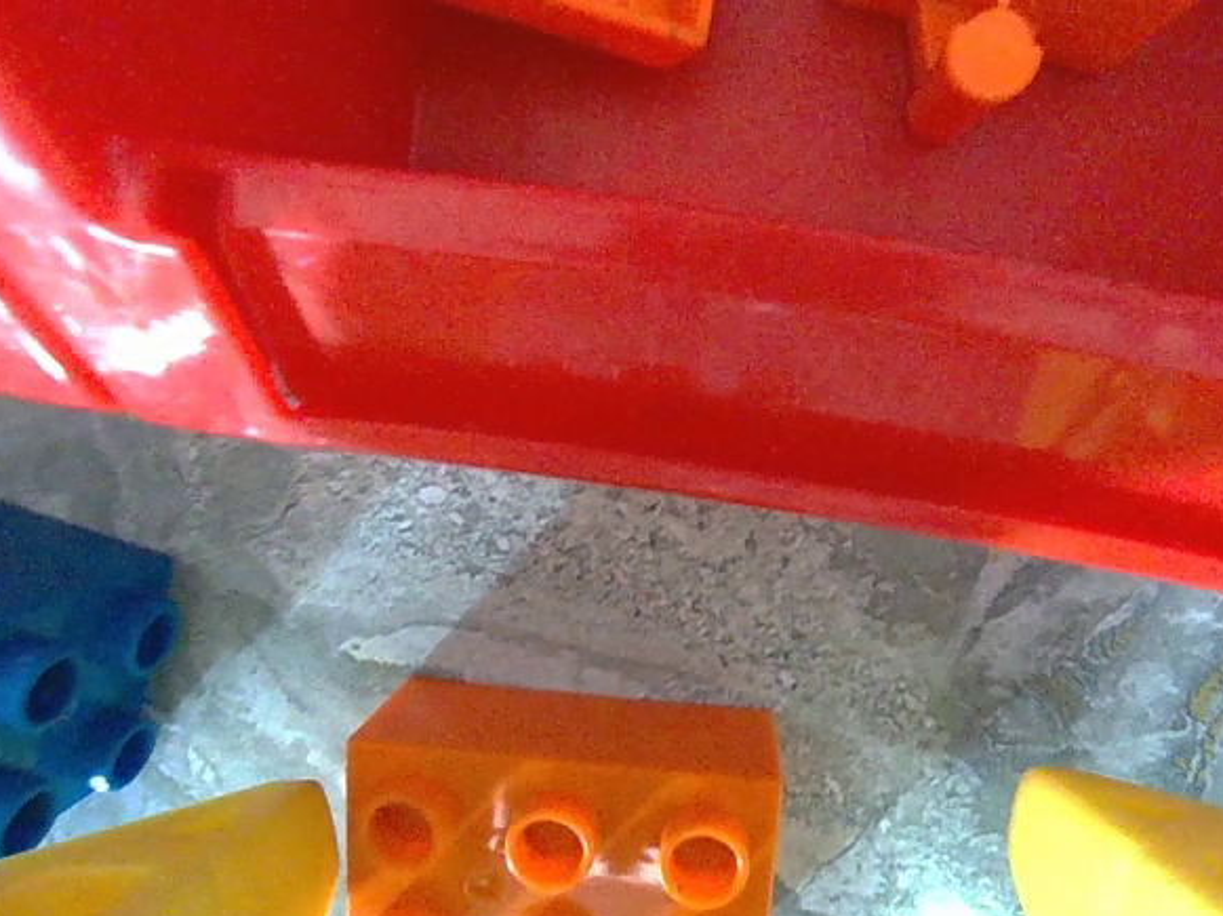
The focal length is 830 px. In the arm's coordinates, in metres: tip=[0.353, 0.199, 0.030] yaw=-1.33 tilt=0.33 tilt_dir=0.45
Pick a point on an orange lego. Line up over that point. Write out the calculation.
Orange lego: pixel (558, 853)
Where the gripper would land: (673, 817)
Gap right in the image ≈ -0.013 m
Gap up in the image ≈ -0.001 m
Image right, in the arm's axes = (cos(yaw), sin(yaw)) = (cos(-1.33), sin(-1.33)) = (0.238, -0.971)
Image up, in the arm's axes = (-sin(yaw), cos(yaw)) = (0.971, 0.238)
Move = gap right · image right + gap up · image up = -0.013 · (0.238, -0.971) + (-0.001) · (0.971, 0.238) = (-0.004, 0.012) m
Goal = tip + move = (0.353, 0.199) + (-0.004, 0.012) = (0.349, 0.211) m
Distance to move = √((-0.004)² + 0.012²) = 0.013 m
Lined up before the move (within 0.02 m)? 0.013 < 0.02, so yes
